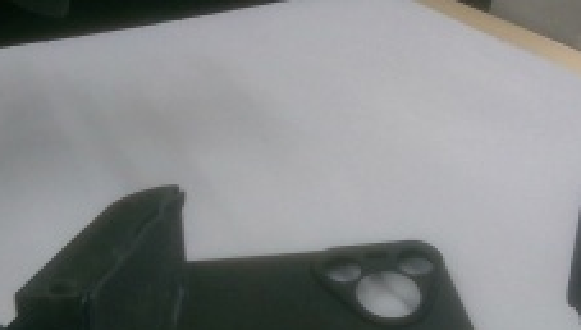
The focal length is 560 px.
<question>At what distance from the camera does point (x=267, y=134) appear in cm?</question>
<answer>38.1 cm</answer>
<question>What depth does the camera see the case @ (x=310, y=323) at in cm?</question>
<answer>23.5 cm</answer>
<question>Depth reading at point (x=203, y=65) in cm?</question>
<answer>46.9 cm</answer>
